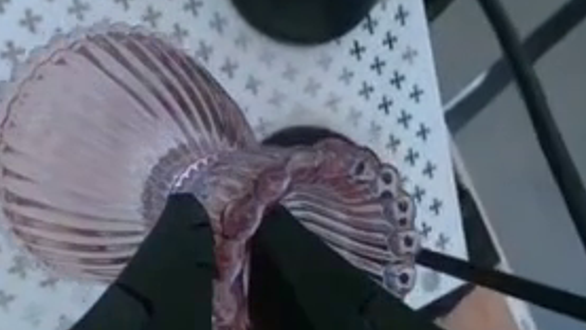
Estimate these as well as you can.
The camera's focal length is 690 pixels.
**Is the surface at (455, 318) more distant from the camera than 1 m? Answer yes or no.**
no

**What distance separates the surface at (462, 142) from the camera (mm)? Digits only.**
1752

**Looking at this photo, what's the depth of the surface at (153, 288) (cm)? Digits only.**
7

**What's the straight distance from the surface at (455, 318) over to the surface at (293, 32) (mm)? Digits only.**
318

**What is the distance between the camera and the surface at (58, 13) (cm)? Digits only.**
20

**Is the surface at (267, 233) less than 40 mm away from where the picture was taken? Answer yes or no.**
no

